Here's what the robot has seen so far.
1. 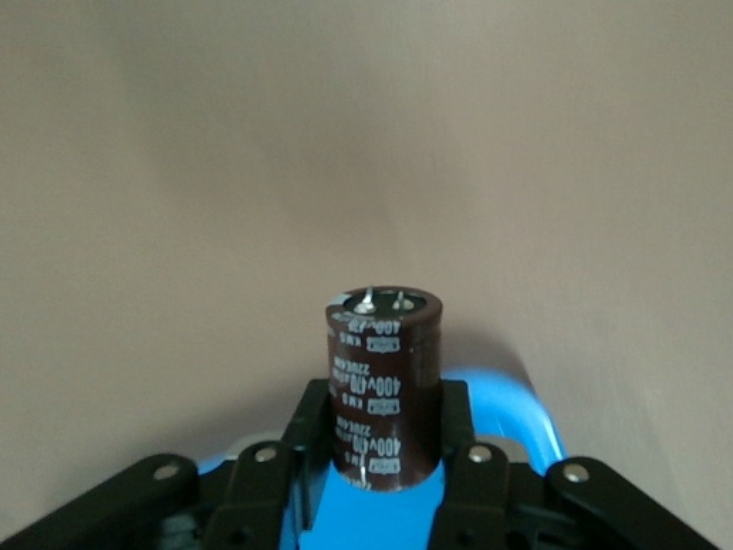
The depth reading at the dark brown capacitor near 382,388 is 5.2 inches.
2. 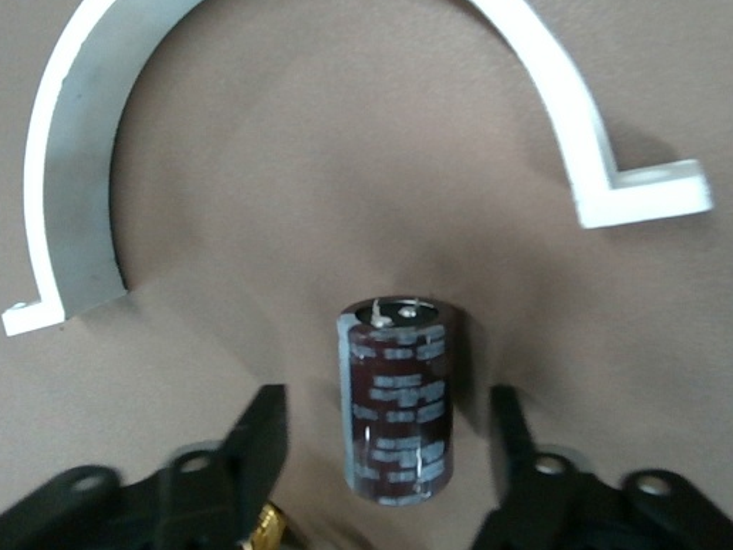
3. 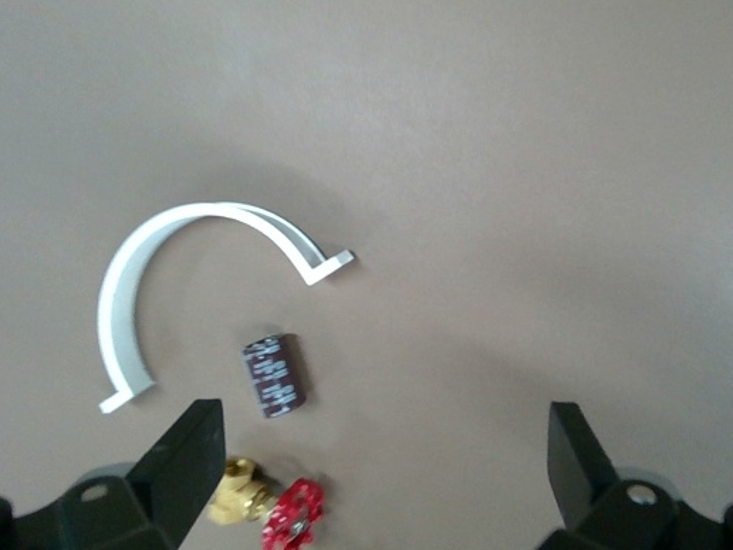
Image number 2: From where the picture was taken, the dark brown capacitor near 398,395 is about 5.3 inches away.
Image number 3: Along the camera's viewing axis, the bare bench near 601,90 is 12.9 inches out.
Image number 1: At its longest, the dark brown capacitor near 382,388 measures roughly 2.0 inches.
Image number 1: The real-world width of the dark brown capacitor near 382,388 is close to 1.1 inches.
